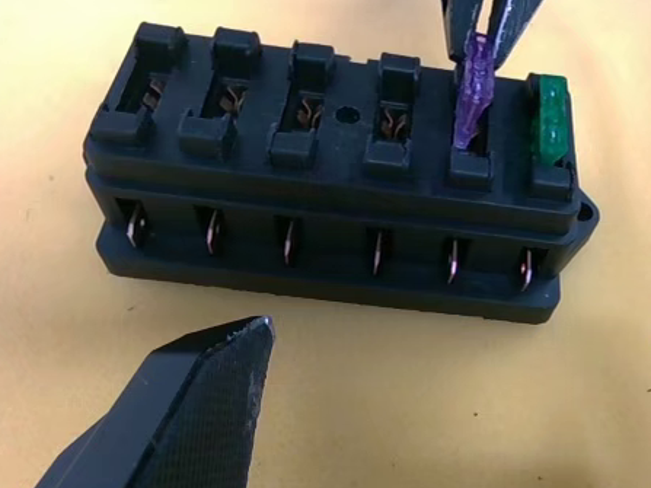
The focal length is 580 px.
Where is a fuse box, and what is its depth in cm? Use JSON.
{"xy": [340, 175], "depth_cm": 10.7}
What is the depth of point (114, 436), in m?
0.062
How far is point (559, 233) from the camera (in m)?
0.113
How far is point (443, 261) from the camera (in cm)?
12.2
